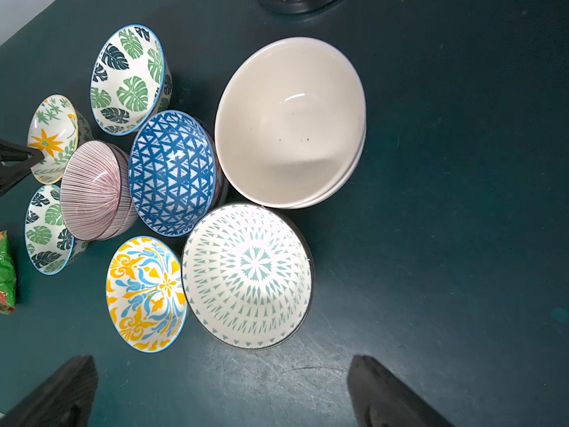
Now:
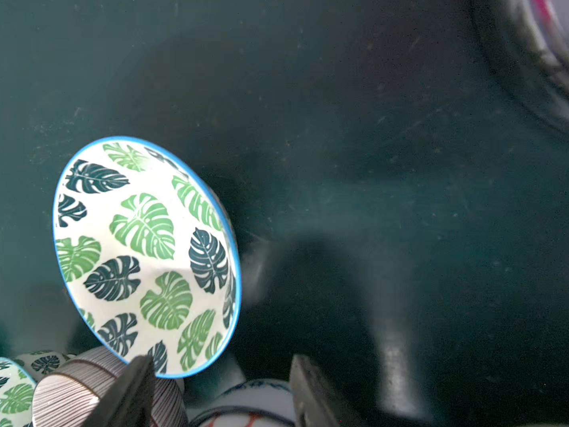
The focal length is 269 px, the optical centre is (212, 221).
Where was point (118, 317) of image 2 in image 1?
[115, 125]
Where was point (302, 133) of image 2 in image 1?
[201, 39]
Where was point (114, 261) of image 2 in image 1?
[116, 109]
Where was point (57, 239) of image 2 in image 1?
[92, 87]
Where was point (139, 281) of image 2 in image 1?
[127, 120]
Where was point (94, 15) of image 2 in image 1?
[122, 14]
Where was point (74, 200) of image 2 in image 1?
[103, 68]
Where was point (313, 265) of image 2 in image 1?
[207, 94]
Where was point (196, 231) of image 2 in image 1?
[157, 89]
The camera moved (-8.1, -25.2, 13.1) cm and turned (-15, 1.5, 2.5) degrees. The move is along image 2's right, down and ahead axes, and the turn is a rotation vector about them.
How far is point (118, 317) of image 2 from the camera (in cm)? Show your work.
Match in image 1: (115, 125)
Lens distortion: small, but non-square pixels can throw off triangulation
Depth ~ 17.1 cm
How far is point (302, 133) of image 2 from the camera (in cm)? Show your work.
Match in image 1: (201, 39)
Lens distortion: small, but non-square pixels can throw off triangulation
Depth ~ 14.3 cm
